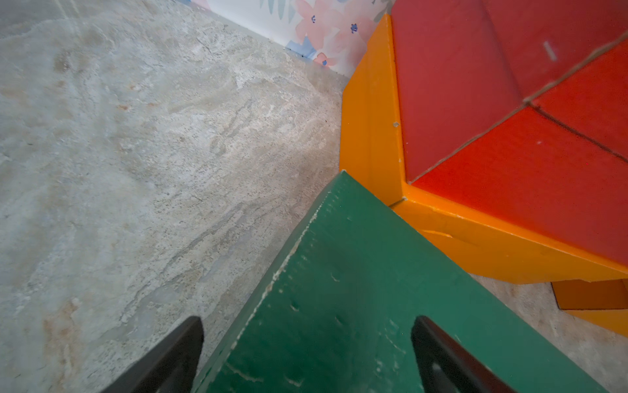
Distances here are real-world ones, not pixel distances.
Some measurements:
The distance from the spot at (92, 257) to the spot at (336, 167) is 26.0 centimeters.
The spot at (541, 46) and the spot at (257, 255) sit about 23.3 centimeters from each other.
The segment joining the spot at (153, 190) and the spot at (246, 59) has a length of 22.0 centimeters.
Looking through the camera, the spot at (246, 59) is about 32.0 centimeters away.
Measured from the camera, the spot at (541, 46) is 10.1 centimeters away.
